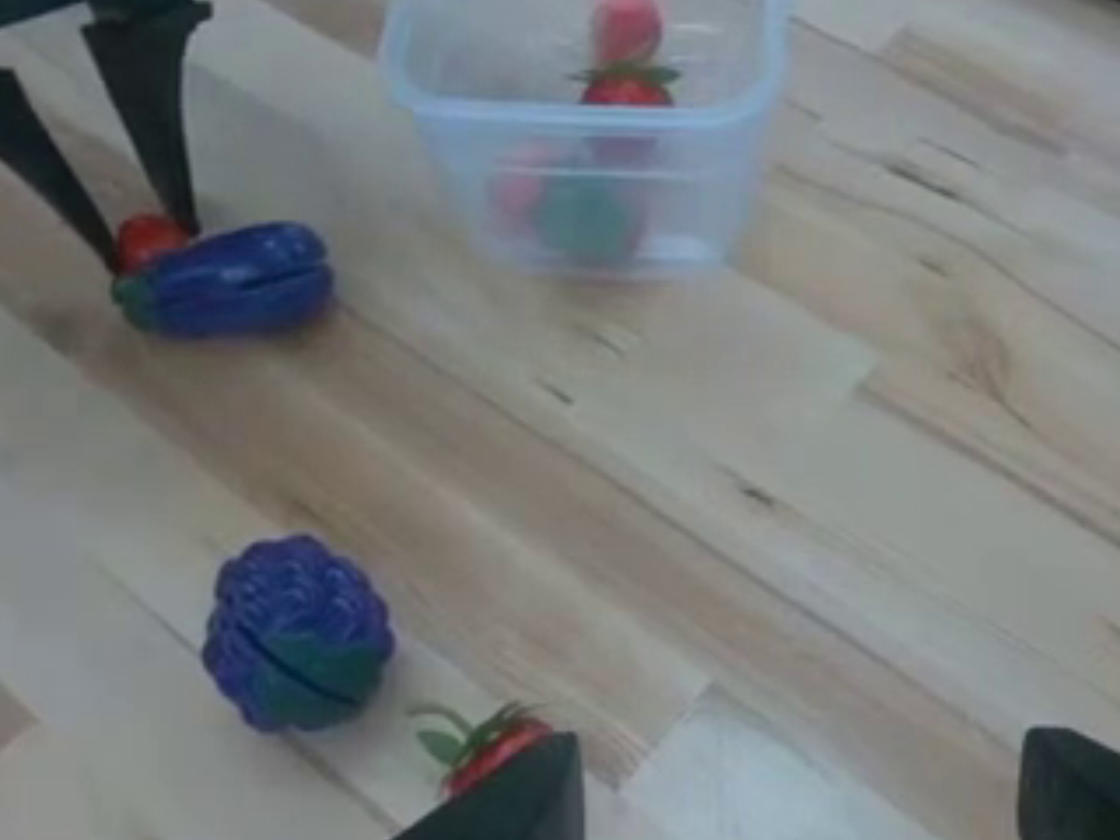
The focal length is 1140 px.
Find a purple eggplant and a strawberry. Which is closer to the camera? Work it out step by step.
Purple eggplant: pixel (239, 285), depth ≈ 38.2 cm
Strawberry: pixel (449, 747), depth ≈ 31.0 cm
Compare the depths: 31.0 < 38.2
Answer: strawberry
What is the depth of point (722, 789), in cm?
32.3
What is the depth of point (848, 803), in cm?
32.2
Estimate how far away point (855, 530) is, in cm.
36.3
